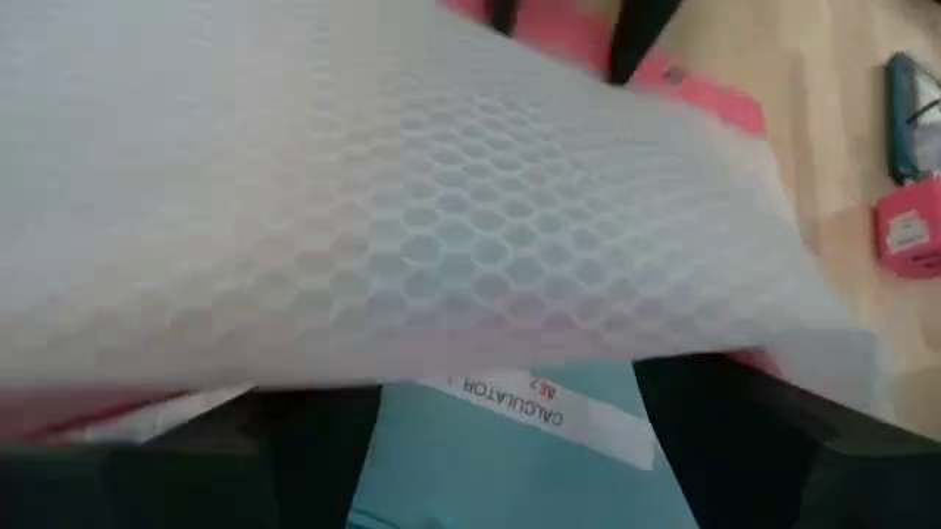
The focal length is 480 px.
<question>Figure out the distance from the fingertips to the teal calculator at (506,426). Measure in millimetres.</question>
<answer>Measured from the fingertips, the teal calculator at (506,426) is 49 mm away.</answer>
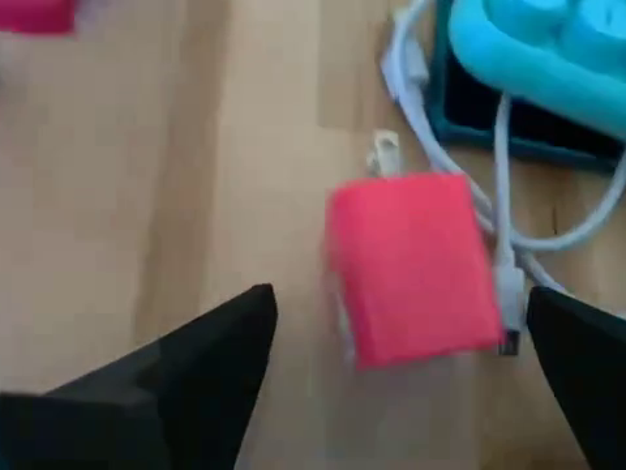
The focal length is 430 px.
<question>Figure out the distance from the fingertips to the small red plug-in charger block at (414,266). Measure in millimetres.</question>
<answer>Measured from the fingertips, the small red plug-in charger block at (414,266) is 18 mm away.</answer>
